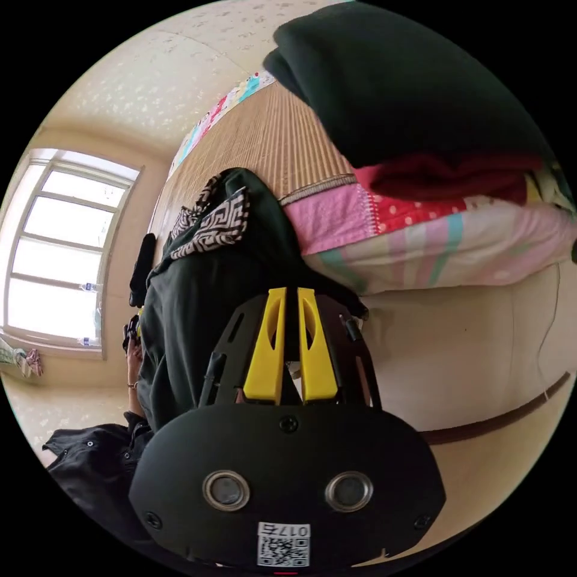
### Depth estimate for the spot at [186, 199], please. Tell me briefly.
The camera is 51.7 cm from the spot at [186, 199].

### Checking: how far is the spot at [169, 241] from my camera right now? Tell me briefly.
Roughly 45.4 cm from the viewpoint.

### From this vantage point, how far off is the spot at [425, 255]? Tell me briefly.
Roughly 17.3 cm from the viewpoint.

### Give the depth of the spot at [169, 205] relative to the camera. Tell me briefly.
I'd estimate 70.4 cm.

